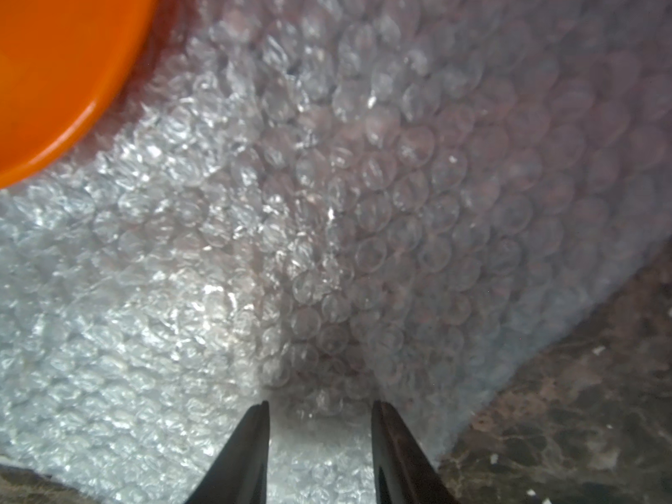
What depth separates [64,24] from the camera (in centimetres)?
6.9

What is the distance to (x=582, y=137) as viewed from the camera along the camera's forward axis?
8.1cm

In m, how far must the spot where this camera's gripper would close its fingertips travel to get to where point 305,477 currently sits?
0.03

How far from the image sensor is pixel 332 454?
10.6cm

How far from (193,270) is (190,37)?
0.199 feet

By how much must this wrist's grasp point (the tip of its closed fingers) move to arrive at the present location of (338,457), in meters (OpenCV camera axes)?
(0.007, 0.020, 0.012)

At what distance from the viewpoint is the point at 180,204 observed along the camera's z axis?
0.08 m

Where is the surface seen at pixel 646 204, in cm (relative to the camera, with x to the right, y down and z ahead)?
(8.5, -1.2, 8.5)

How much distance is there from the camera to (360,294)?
91 millimetres

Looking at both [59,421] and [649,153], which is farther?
[59,421]

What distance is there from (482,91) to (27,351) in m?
0.17

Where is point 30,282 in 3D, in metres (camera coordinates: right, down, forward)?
(-0.104, 0.010, 0.088)

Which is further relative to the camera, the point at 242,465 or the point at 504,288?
the point at 504,288

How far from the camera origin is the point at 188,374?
98 mm

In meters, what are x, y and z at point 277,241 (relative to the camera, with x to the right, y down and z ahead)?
(-0.018, -0.003, 0.087)

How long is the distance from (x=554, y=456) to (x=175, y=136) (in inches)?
6.33

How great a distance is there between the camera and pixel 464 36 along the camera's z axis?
7.5 centimetres

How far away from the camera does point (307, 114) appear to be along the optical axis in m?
0.08

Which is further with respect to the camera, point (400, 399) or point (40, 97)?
point (400, 399)

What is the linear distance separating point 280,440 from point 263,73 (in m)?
0.12

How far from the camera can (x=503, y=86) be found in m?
0.08

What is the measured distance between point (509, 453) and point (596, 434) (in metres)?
0.03

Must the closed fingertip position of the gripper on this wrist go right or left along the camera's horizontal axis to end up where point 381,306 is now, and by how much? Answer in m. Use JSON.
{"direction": "right", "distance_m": 0.020}

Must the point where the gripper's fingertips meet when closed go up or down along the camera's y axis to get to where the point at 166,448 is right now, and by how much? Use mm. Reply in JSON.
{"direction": "down", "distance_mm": 20}
